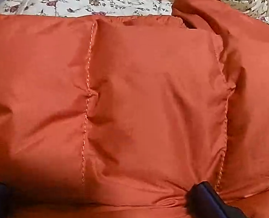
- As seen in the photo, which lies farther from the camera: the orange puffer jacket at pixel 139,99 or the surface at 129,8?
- The surface at 129,8.
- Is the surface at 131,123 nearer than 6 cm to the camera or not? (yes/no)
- No.
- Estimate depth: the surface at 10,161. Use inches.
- 3.4 in.
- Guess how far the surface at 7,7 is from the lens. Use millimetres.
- 474 mm.
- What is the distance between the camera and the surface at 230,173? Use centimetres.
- 11.1 cm.
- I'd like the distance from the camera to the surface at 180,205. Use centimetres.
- 10.1 cm.
